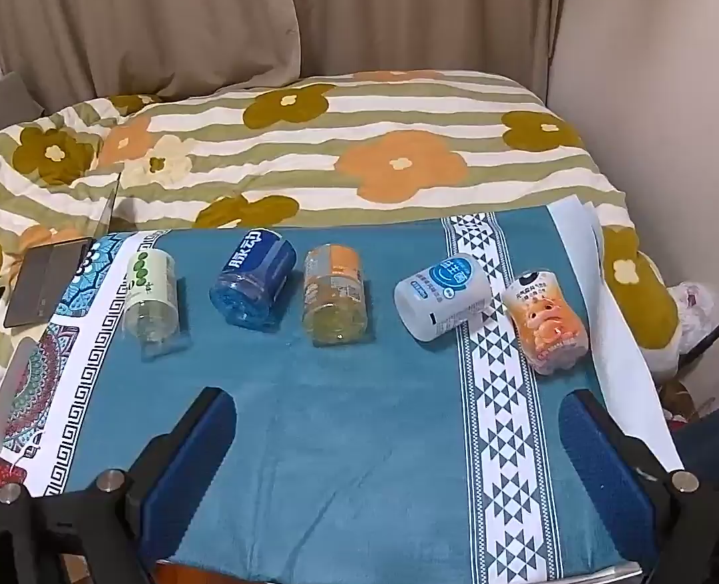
What's the length of the vector from the orange-yellow cup at (334,294) to point (170,69)?
About 150.5 cm, straight-line.
Looking at this photo, what's the depth of the blue cup at (253,275)?
That's 38.4 cm.
Does the blue label at (452,272) lie beyond 30 cm of the camera? Reply YES or NO.
YES
What's the depth to the orange cartoon cup at (546,328)?
Roughly 31.9 cm from the viewpoint.
Could you check which is nearer to the camera, the orange-yellow cup at (334,294) or point (457,190)?
It looks like the orange-yellow cup at (334,294) is nearer.
How much depth separates point (554,139) from point (533,5)?
Looks like 21.1 cm.
Does point (138,243) lie farther from the camera than point (170,69)? Reply YES or NO.
NO
